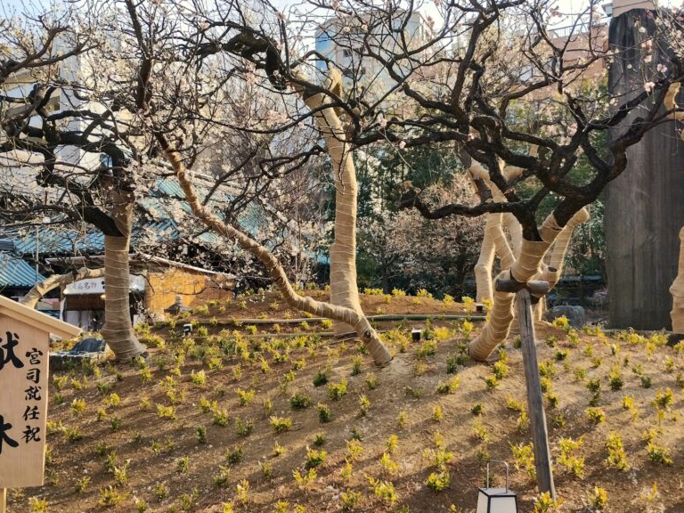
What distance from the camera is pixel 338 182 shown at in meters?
8.12

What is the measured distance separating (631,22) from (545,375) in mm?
8647

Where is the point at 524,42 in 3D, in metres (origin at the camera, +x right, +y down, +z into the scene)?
(2.10, -2.47, 7.48)

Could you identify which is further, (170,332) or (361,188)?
(361,188)

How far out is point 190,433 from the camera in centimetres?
682

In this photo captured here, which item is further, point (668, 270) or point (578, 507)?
point (668, 270)

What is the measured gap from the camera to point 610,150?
566cm

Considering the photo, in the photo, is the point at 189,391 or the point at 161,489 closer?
the point at 161,489

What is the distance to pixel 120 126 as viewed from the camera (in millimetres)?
10675

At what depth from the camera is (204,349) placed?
9.09 m

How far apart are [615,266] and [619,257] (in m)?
0.19

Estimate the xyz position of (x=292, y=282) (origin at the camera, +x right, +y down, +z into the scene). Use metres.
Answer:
(-1.21, 0.64, 15.76)

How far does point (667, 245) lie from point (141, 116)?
35.0 ft

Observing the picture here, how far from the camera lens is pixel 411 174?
2309cm

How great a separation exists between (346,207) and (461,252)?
550 inches

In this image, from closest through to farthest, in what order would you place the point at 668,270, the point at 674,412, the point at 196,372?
the point at 674,412, the point at 196,372, the point at 668,270

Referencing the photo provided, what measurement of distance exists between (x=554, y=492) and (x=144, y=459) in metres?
3.88

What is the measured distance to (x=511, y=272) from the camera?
5845mm

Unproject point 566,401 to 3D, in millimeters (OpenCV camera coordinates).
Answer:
(2376, 1530, 6853)

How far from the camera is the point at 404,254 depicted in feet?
73.0

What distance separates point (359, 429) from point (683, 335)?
535 cm

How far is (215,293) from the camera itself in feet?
58.9

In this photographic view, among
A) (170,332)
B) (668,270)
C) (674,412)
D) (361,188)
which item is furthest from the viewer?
(361,188)
